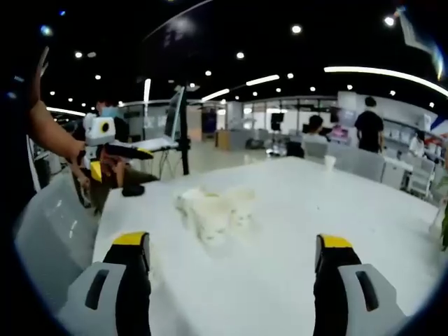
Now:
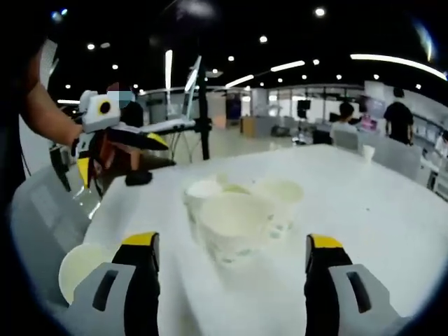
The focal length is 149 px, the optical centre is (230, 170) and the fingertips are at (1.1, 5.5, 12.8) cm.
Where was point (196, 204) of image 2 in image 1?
[186, 209]
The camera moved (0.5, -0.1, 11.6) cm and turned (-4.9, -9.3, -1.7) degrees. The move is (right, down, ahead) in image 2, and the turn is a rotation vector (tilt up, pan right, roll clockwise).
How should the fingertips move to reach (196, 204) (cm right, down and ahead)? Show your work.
Match in image 1: (186, 209)
Lens distortion: small
Corrected for the turn = (186, 209) rotated by (4.9, 9.3, 1.7) degrees = (211, 194)
Disparity in x = 211 - 196 = 15 px
Pixels from centre = 211 - 230 = -19 px
Depth = (focal length × move right - pixels from centre × move ahead) / disparity = (149 × 0.5 - (-19) × 11.6) / 15 = (74.5 - (-220.4)) / 15 = 294.9 / 15 = 19.7 cm
Right of the camera ≈ -4.7 cm
Down from the camera ≈ 4.6 cm
Offset = (right, down, depth) - fingertips = (-4.7, 4.6, 19.7) - (1.1, 5.5, 12.8) = (-5.8, -0.9, 6.9) cm
Would the fingertips close on that exact spot? no
